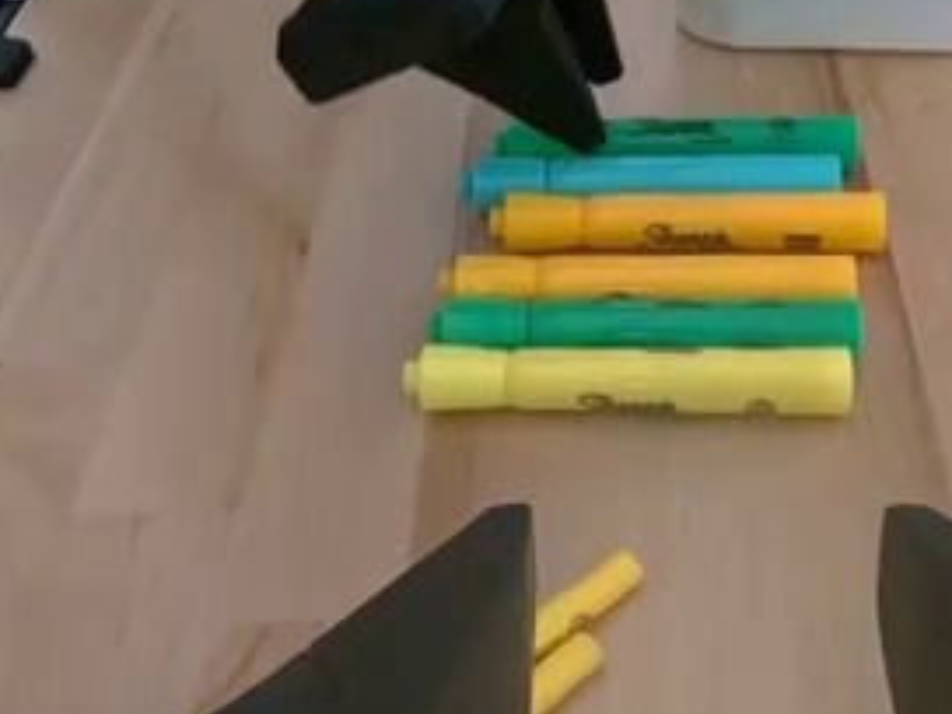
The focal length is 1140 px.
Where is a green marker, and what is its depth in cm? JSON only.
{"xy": [498, 323], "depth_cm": 31.7}
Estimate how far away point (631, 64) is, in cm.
43.0
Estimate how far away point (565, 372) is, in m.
0.304
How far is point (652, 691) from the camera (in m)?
0.258
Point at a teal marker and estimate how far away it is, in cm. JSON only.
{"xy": [568, 176], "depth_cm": 35.9}
